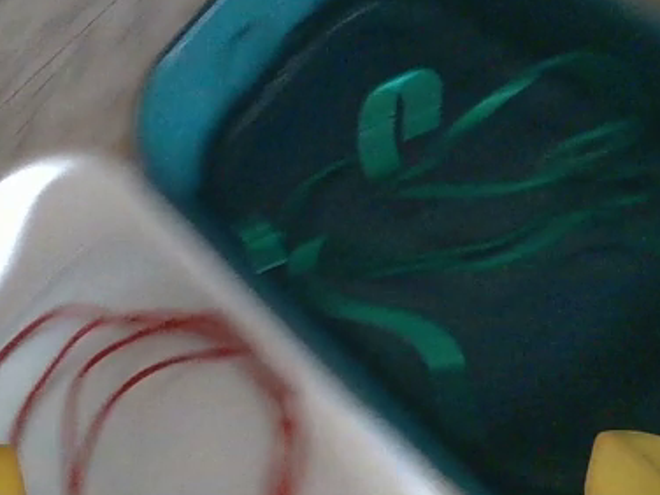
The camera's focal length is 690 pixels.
Question: Is the part of the white tray near (x=67, y=230) lost if only the right half of the frame is kept?
(A) no
(B) yes
Answer: (B) yes

Question: In photo terms, if a rope tied to the white tray near (x=67, y=230) is pulled rightwards, does the white tray near (x=67, y=230) move toward the centre or away from the centre?
(A) away from the centre
(B) toward the centre
Answer: (B) toward the centre

Question: If a hook dragged the teal bin near (x=548, y=227) horizontally until it lined up with the picture's centre, would it move right or left?
(A) left
(B) right
Answer: (A) left

